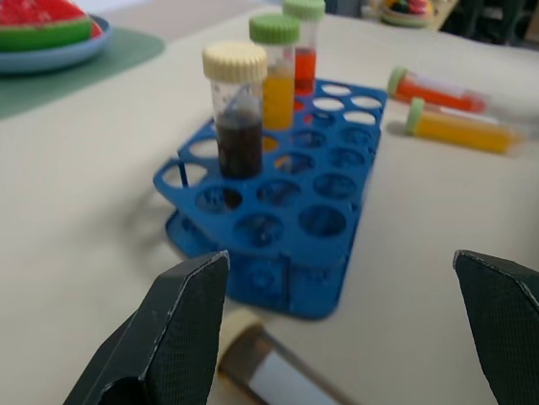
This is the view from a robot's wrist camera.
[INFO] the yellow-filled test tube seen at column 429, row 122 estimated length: 11.0 centimetres.
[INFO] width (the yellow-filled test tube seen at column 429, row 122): 3.3 centimetres.
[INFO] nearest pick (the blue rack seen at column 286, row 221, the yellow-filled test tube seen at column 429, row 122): The blue rack.
